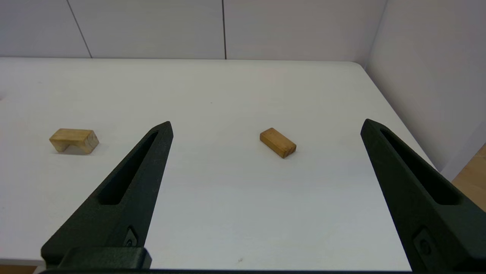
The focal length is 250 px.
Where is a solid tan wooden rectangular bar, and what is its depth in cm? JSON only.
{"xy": [282, 145], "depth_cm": 38.7}
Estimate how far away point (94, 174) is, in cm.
36.4
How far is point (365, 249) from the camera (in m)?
0.27
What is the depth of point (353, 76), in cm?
61.2
